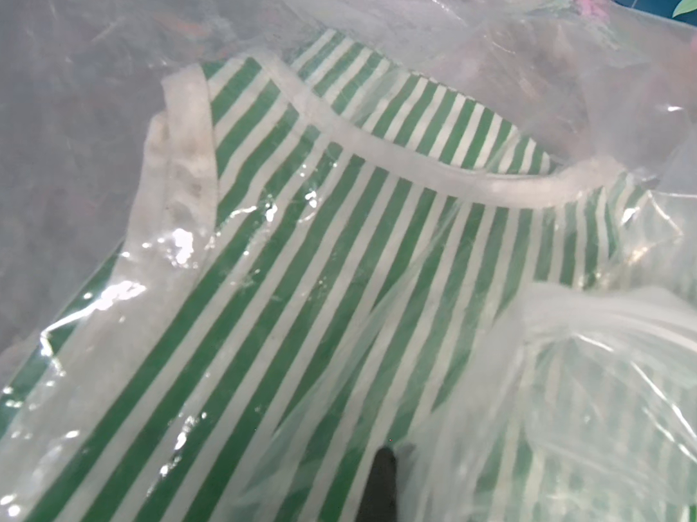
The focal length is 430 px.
Quick one: the spot at pixel column 603, row 0 or the spot at pixel column 253, row 208, which is farther out from the camera? Answer in a sentence.
Answer: Between the spot at pixel column 253, row 208 and the spot at pixel column 603, row 0, the object deeper in the scene is the spot at pixel column 603, row 0.
Distance of the spot at pixel column 286, row 507 from the lens in centimetres? Answer in a sentence.
Answer: In this image, the depth of the spot at pixel column 286, row 507 is roughly 13.7 centimeters.
How far back from the lens is the spot at pixel column 38, row 99 in centimetres? Answer in a sentence.
Answer: The camera sees the spot at pixel column 38, row 99 at a depth of 19.2 centimeters.
Determine whether the spot at pixel column 101, row 2 or the spot at pixel column 581, row 228 is closer to the camera. Answer in a sentence.
Answer: Of the spot at pixel column 101, row 2 and the spot at pixel column 581, row 228, the lower depth value goes to the spot at pixel column 581, row 228.
Kindly provide the distance between the spot at pixel column 38, row 99 and the spot at pixel column 603, row 0. Use centimetres. Answer in a sentence.
Answer: The real-world distance between the spot at pixel column 38, row 99 and the spot at pixel column 603, row 0 is approximately 37.8 centimeters.
Is it more than 30 centimeters from the camera to the spot at pixel column 370, row 303? Return a boolean.
Answer: false
